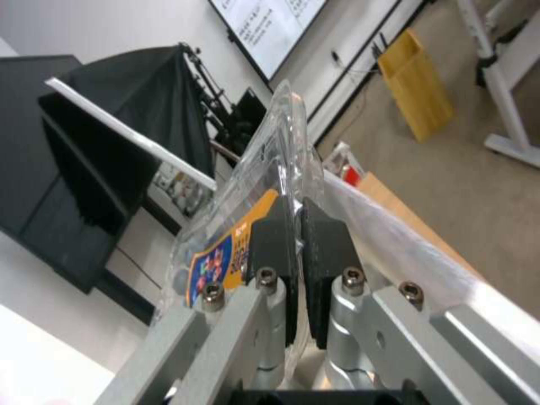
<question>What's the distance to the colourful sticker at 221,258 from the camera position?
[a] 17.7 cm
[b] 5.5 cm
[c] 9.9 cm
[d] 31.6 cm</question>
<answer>[a]</answer>
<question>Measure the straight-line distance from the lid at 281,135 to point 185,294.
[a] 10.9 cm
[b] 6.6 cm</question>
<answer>[a]</answer>
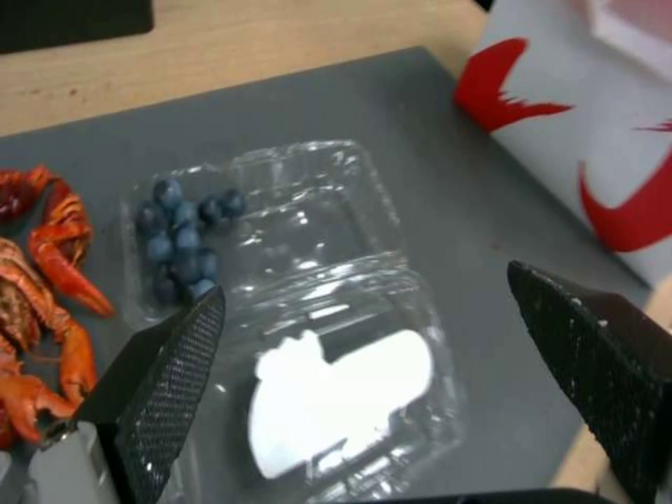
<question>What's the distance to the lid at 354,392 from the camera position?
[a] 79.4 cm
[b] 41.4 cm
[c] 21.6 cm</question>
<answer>[c]</answer>
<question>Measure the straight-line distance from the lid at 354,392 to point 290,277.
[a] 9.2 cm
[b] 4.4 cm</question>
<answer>[a]</answer>
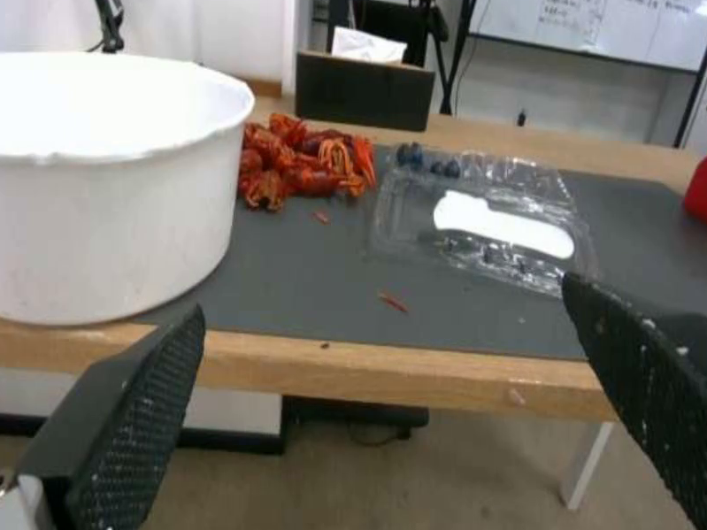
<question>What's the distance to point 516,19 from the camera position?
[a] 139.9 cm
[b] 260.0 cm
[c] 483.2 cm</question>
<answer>[b]</answer>
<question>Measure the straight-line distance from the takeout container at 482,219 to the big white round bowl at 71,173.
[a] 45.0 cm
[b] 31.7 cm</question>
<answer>[b]</answer>
